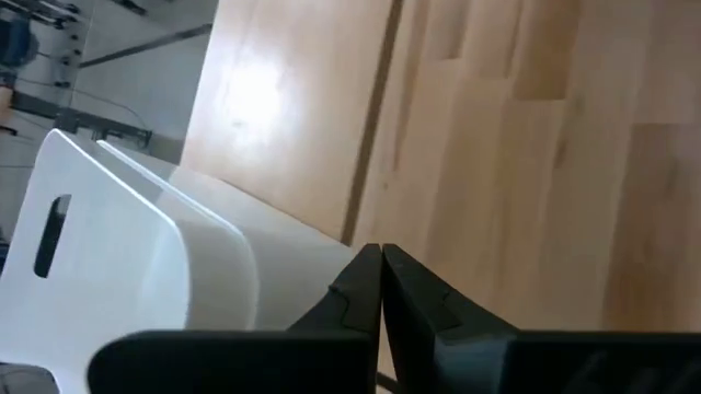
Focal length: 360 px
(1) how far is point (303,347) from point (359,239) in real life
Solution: Approximately 334 mm
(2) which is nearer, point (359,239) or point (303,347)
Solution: Point (303,347)
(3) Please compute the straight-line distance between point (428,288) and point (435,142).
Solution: Approximately 276 mm
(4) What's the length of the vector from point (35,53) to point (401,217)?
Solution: Approximately 5395 mm
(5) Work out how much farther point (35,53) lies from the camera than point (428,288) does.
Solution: Approximately 3891 mm
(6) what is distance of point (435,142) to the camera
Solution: Approximately 334 mm
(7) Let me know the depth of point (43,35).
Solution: Approximately 3996 mm
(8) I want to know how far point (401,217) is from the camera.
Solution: Approximately 341 mm
